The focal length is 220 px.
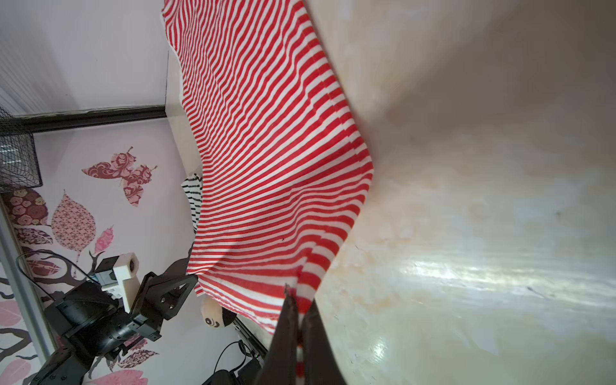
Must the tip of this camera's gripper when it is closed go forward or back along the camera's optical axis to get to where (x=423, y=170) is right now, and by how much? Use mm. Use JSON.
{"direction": "forward", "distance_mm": 29}

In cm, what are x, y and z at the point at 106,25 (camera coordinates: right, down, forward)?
(-40.1, -30.6, 44.5)

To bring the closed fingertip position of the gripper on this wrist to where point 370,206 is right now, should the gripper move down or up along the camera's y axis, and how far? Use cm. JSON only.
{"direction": "up", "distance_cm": 3.5}

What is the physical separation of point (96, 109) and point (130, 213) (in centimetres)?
32.0

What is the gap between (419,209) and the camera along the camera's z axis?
0.431 feet

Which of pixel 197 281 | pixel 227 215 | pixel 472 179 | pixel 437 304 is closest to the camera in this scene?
pixel 472 179

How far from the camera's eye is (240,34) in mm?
220

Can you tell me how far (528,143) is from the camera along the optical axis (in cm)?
8.8

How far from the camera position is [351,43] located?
13.7 cm

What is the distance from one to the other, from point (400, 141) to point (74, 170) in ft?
2.957

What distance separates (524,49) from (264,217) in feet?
0.703

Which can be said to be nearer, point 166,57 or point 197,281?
point 197,281

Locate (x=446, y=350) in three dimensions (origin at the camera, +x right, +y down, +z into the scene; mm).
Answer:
(97, 104, 143)

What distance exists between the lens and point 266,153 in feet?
0.735

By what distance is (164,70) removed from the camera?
61.9 cm

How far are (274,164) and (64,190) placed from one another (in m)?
0.783

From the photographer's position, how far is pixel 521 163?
0.091 m

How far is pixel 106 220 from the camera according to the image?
67.1 cm

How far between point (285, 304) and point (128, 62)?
2.361 ft

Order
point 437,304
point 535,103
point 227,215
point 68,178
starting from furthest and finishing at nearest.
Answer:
point 68,178, point 227,215, point 437,304, point 535,103

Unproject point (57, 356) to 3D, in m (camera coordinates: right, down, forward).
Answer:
(-0.397, 0.265, 0.353)

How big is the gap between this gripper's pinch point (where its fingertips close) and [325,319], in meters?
0.195

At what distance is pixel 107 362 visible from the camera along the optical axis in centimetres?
61.9

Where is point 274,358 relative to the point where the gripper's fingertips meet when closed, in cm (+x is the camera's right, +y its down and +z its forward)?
(-0.6, -0.3, -3.2)

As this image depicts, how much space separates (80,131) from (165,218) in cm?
34.9

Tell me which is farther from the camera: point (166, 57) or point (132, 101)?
point (132, 101)

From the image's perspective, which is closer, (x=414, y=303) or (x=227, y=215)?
(x=414, y=303)
